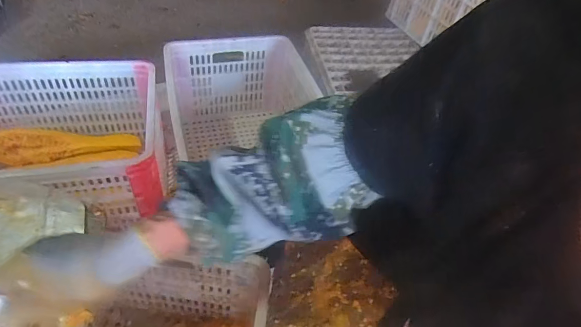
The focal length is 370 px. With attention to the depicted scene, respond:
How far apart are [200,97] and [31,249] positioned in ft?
2.829

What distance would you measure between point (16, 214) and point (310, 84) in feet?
2.324

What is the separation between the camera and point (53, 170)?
641 mm

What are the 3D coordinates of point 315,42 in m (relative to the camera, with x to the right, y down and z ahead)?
(0.073, -0.353, 1.085)

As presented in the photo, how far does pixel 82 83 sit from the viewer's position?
895 mm

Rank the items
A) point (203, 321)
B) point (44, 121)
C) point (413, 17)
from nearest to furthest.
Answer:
point (203, 321) < point (44, 121) < point (413, 17)

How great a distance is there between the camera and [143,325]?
0.764 metres

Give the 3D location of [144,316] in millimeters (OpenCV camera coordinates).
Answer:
(-306, 320, 770)

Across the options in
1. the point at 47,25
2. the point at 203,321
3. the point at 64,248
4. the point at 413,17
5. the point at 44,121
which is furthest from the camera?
the point at 47,25

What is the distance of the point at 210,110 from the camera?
118.4 centimetres

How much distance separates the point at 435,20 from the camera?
1.087 m

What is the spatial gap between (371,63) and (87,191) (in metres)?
0.800

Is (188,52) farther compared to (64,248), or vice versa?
(188,52)

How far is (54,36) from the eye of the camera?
4.368 feet

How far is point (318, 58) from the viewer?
41.21 inches

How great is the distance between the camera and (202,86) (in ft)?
3.631

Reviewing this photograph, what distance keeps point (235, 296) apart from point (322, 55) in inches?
27.22

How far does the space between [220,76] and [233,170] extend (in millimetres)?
808

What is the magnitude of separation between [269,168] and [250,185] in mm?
30

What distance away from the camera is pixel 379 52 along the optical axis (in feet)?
3.668

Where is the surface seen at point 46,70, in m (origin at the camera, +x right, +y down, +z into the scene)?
(-0.570, -0.217, 0.845)

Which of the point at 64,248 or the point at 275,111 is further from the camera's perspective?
the point at 275,111
